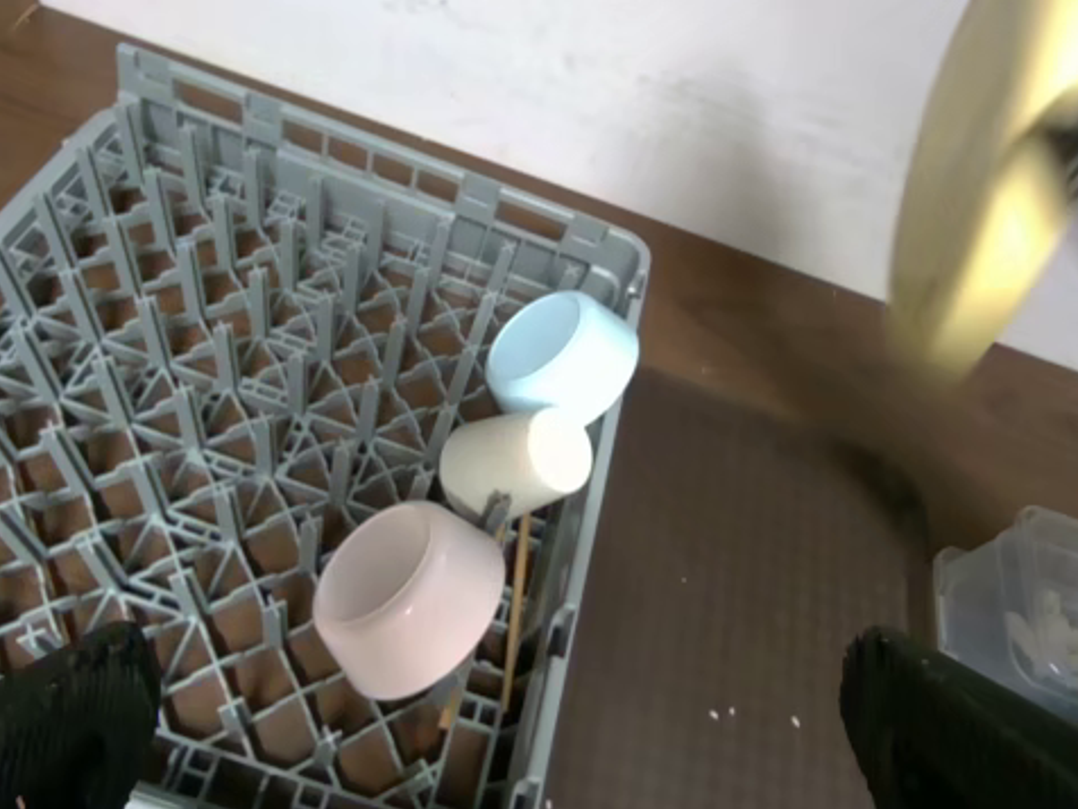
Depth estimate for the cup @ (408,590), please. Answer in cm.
39.5 cm
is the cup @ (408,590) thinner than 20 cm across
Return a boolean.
true
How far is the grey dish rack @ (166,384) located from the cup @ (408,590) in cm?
27.6 cm
